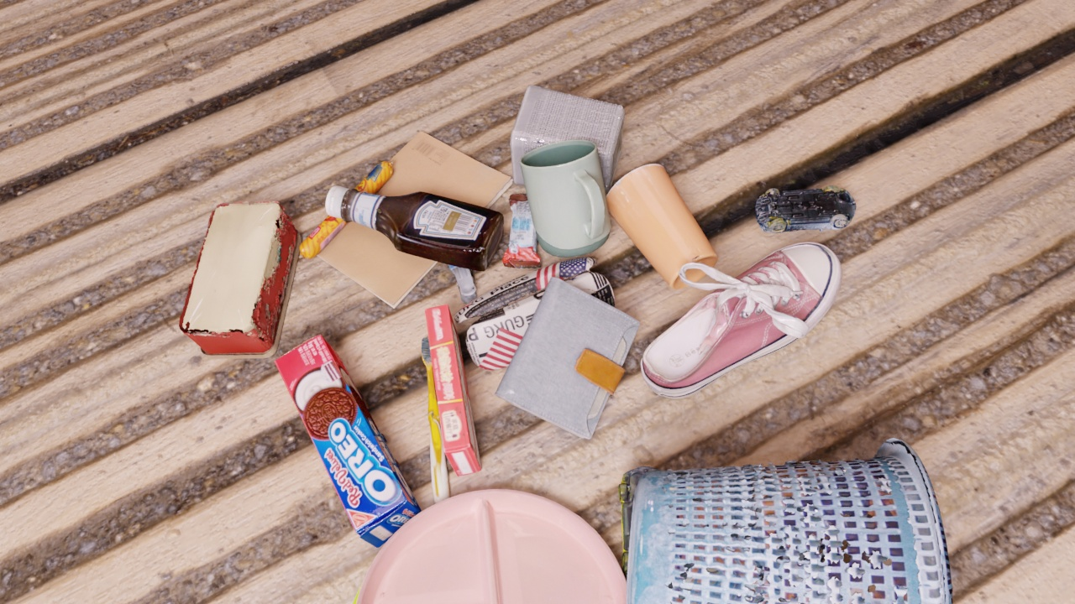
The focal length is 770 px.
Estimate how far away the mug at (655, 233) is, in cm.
82.6
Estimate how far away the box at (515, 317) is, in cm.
81.1
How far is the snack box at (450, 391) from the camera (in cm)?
75.0
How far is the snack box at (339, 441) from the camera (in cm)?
74.5
